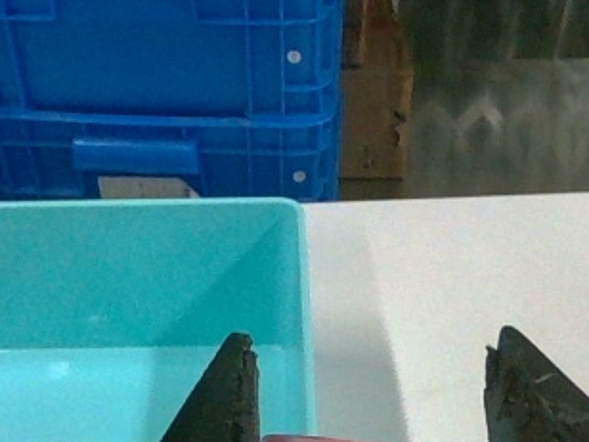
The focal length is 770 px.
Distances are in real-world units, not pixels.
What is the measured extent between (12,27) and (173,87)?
0.429ft

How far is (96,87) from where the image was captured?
0.62m

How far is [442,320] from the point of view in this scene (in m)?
0.49

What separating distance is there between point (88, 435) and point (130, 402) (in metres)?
0.03

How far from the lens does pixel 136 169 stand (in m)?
0.64

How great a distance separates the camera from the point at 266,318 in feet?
1.47

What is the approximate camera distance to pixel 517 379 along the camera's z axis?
0.09m

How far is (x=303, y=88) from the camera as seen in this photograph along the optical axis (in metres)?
0.61

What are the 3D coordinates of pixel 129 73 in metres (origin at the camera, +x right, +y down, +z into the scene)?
(-0.132, -0.117, 0.612)

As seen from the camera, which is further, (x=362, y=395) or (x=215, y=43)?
(x=215, y=43)

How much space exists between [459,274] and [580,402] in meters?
0.45

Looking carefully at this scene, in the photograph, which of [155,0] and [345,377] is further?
[155,0]

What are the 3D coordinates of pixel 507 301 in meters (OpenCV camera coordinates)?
(0.139, 0.053, 0.505)

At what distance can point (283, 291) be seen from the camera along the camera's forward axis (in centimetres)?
43.4

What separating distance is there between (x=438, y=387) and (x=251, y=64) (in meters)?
0.29

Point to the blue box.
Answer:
(295, 289)

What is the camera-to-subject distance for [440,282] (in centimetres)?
51.8
